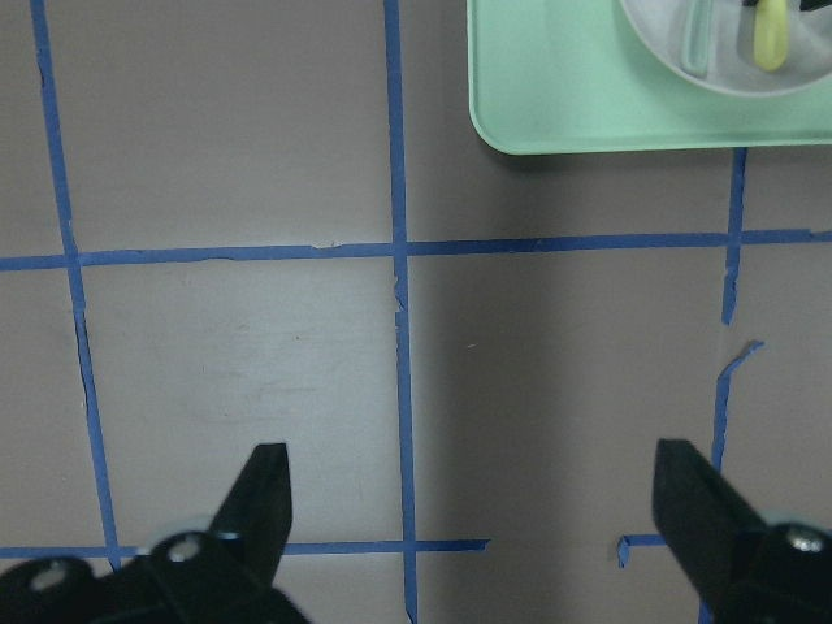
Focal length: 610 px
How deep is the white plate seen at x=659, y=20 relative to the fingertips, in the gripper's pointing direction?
That'd be 11.6 in.
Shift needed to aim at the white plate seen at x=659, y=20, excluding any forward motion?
I'd say 5.5 in to the right and 7.0 in up.
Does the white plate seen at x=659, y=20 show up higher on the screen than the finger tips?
Yes.
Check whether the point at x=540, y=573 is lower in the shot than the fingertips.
Yes.
